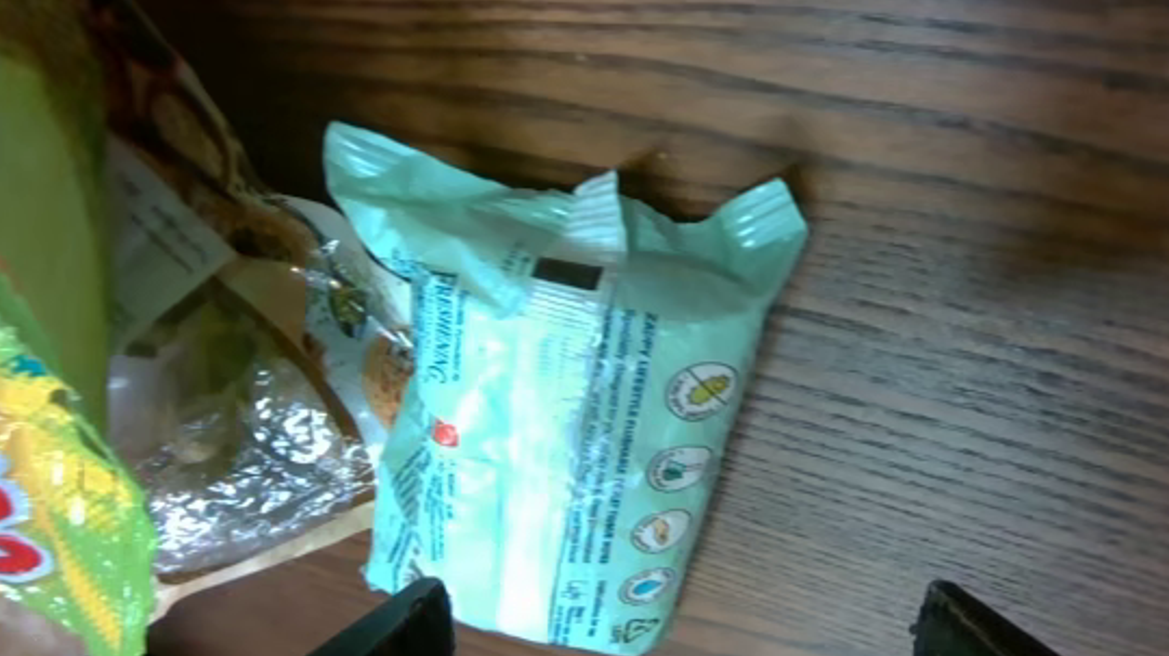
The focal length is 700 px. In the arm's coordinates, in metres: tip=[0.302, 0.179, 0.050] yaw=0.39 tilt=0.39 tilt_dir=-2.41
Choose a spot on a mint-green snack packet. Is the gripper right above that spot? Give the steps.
Mint-green snack packet: pixel (561, 386)
Spot straight below the gripper: (789, 389)
Error right in the picture ≈ -0.029 m
Error up in the picture ≈ 0.016 m
Picture right, in the arm's axes = (cos(yaw), sin(yaw)) = (cos(0.39), sin(0.39)) = (0.925, 0.380)
Picture up, in the arm's axes = (-sin(yaw), cos(yaw)) = (-0.380, 0.925)
Move = error right * picture right + error up * picture up = -0.029 * (0.925, 0.380) + 0.016 * (-0.380, 0.925) = (-0.033, 0.004) m
Target = tip + move = (0.302, 0.179) + (-0.033, 0.004) = (0.269, 0.183) m
Length of the move = sqrt((-0.033)^2 + 0.004^2) = 0.033 m
Lined up (within 0.02 m)? 0.033 >= 0.02, so no
